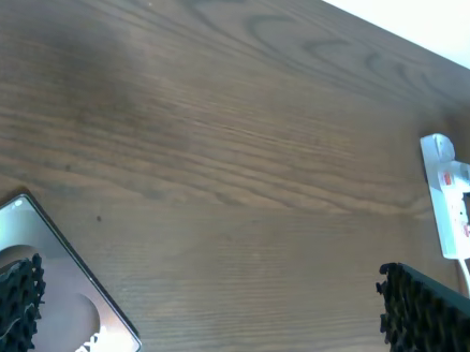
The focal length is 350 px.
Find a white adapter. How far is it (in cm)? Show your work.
Pixel: (448, 173)
Edge pixels: (441, 135), (467, 258)
Apparent size = √((467 − 441)² + (258 − 135)²) = 126 px
True size ≈ 20.3 cm
Distance from the camera = focal length × true size ÷ apparent size = 350 × 20.3 ÷ 126 = 56.4 cm
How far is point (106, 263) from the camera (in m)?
0.31
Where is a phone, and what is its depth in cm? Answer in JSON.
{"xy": [83, 321], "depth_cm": 28.0}
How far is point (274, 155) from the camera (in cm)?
43.5
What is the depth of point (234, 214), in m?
0.38
